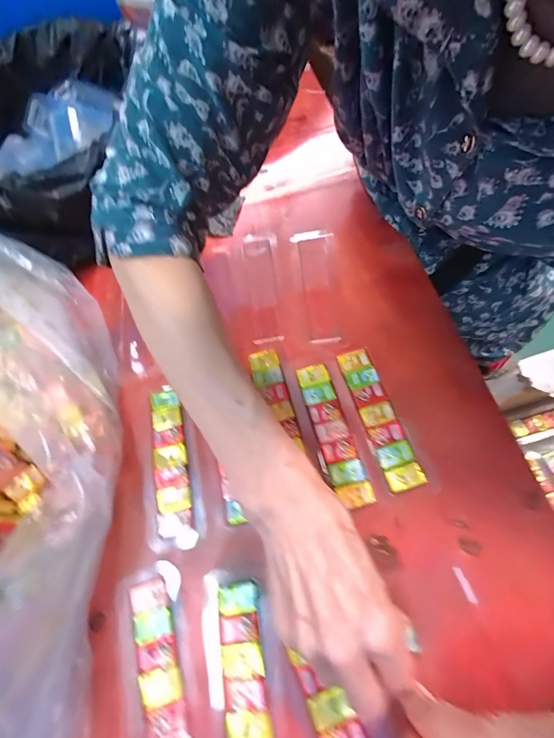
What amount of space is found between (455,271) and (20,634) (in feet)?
1.562

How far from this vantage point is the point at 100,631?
246 mm

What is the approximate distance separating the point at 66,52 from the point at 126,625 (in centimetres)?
62.3

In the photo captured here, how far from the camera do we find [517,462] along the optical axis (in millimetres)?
260

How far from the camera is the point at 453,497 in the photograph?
0.255m

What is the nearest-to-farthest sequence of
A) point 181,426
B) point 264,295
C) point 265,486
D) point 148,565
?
point 265,486, point 148,565, point 181,426, point 264,295

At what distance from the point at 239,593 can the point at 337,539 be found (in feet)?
0.334

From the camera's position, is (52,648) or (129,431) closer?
(52,648)

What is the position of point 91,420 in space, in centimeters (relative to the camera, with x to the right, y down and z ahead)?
(-15.8, 4.4, 29.5)

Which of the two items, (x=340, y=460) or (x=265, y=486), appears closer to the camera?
(x=265, y=486)

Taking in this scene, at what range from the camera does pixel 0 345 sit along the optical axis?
0.995 feet

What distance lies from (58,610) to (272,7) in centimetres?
36.9

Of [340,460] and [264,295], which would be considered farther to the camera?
[264,295]

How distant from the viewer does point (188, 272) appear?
222 mm

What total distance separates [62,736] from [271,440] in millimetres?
213

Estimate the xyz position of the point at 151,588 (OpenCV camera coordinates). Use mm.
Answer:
(-91, 159, 251)

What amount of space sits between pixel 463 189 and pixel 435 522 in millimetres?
237

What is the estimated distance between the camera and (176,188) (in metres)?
0.214

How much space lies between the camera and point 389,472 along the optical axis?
26.6cm

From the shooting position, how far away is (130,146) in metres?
0.206

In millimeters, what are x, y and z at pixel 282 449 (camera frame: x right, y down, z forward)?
(3, 48, 208)

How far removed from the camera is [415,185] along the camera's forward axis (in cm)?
27.1

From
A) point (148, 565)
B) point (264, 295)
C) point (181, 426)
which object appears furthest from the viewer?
point (264, 295)
